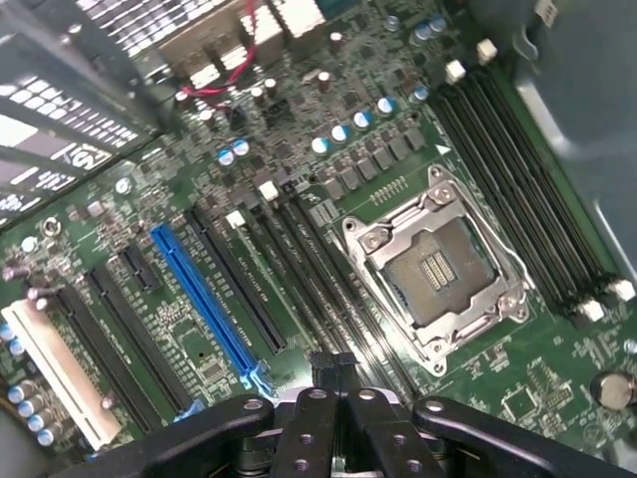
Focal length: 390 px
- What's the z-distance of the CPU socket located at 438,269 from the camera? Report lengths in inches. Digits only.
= 8.5
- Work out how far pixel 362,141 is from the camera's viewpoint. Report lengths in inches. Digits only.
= 8.5
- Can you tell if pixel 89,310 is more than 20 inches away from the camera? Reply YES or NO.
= NO.
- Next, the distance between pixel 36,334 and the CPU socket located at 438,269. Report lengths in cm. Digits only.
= 21.2
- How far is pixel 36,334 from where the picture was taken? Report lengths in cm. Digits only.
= 19.6
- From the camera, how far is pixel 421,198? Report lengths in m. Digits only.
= 0.213
